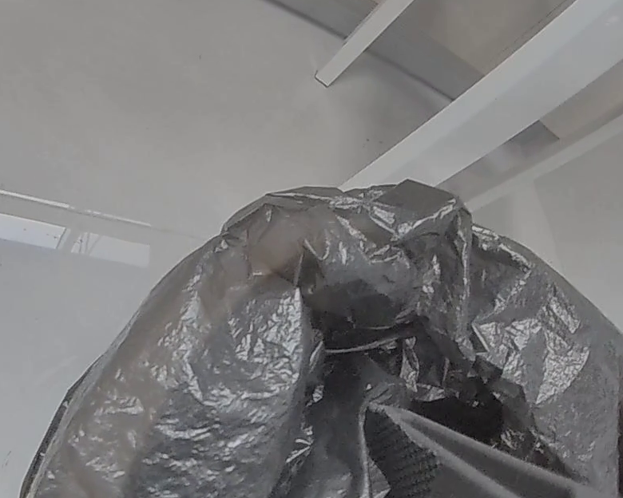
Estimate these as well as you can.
What's the distance to the spot at pixel (325,95) from the camera position?
(A) 13.1 centimetres (B) 60.7 centimetres (C) 28.2 centimetres
B
In three-dimensional space, how far apart are the spot at pixel (363,38) and the spot at pixel (503,16)?
(A) 29.8 centimetres (B) 15.0 centimetres (C) 59.1 centimetres
A
Less than 40 centimetres between the lens and the spot at pixel (503,16)?
(A) Yes (B) No
B
Work out how far the spot at pixel (414,124) is from the camera's viewpoint.
(A) 45.8 centimetres (B) 75.0 centimetres
B
If I drew a straight line from the spot at pixel (307,203) to the spot at pixel (414,124), how long would it be?
(A) 69.8 centimetres (B) 34.6 centimetres
A
